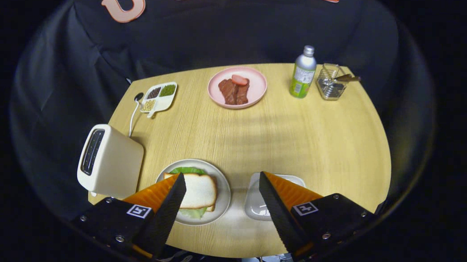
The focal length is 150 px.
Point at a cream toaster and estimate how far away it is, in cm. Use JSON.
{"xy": [110, 161], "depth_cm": 26.5}
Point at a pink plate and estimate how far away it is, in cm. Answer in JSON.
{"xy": [258, 84], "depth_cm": 49.4}
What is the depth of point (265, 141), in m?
0.371
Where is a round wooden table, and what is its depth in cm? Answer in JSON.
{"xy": [289, 138], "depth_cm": 35.9}
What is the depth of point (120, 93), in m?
0.896
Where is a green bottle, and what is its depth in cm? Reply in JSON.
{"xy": [302, 73], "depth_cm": 33.1}
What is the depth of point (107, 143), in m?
0.267
